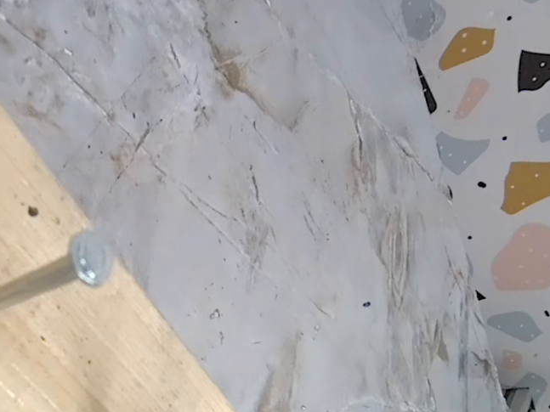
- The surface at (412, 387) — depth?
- 15.8 inches.
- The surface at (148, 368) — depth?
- 5.6 inches.
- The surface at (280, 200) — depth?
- 12.1 inches.
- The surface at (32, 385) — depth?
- 4.3 inches.
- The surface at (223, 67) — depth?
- 11.3 inches.
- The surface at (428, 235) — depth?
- 18.9 inches.
